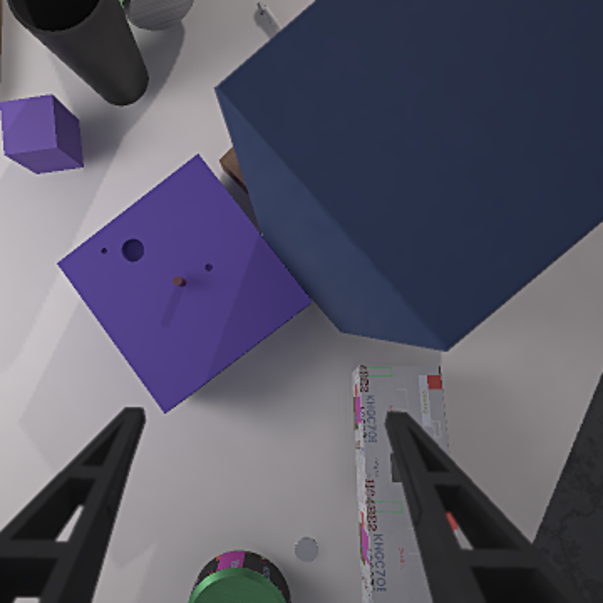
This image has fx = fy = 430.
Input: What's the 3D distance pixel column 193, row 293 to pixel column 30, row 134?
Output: 0.196 m.
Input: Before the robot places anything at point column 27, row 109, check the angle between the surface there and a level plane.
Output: 0°.
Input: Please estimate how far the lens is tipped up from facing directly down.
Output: 3°.
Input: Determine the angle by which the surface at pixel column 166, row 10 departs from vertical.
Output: 0°.
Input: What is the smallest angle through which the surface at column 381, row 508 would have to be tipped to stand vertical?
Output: 76°.
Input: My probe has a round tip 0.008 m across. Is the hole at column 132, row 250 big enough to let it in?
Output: Yep.
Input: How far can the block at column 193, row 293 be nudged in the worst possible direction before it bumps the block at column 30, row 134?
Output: 0.086 m.
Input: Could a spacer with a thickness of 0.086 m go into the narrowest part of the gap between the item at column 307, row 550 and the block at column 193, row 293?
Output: Yep.
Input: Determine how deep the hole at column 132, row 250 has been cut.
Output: 0.010 m.
